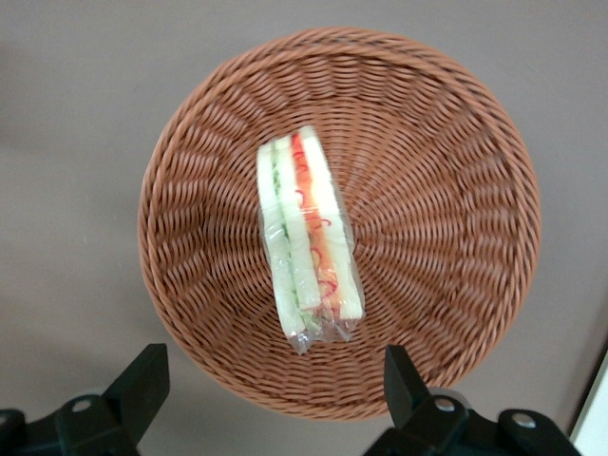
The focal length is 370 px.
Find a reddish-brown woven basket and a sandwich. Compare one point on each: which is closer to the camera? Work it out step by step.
Reddish-brown woven basket: pixel (446, 180), depth ≈ 30.0 cm
Sandwich: pixel (306, 234), depth ≈ 22.1 cm
Comparison: 22.1 < 30.0
Answer: sandwich
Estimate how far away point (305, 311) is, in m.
0.200
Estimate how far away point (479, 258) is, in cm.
29.7
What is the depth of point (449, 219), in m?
0.306
